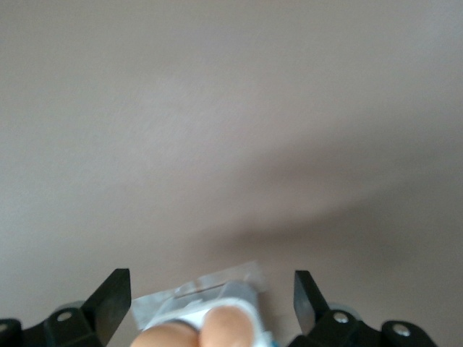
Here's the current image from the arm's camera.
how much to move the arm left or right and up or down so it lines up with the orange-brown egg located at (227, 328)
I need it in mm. Right 7 mm, down 63 mm
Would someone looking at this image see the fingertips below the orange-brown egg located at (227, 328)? No
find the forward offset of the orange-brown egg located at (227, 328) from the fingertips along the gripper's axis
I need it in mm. 41 mm
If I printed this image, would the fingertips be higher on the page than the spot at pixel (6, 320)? Yes
